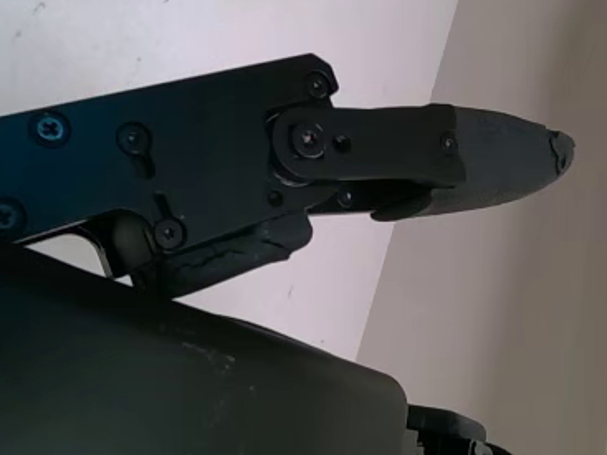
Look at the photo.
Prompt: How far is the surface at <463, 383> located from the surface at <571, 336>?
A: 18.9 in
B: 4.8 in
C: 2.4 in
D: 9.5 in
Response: B

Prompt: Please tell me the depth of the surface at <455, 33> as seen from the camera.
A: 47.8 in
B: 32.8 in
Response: B

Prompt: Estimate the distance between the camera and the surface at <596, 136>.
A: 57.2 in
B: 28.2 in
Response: B

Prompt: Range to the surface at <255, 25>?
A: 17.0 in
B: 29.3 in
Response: A

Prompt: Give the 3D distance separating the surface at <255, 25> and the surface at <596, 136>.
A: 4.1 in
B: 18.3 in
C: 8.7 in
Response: B

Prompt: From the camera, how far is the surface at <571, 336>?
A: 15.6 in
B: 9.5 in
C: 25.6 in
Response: C

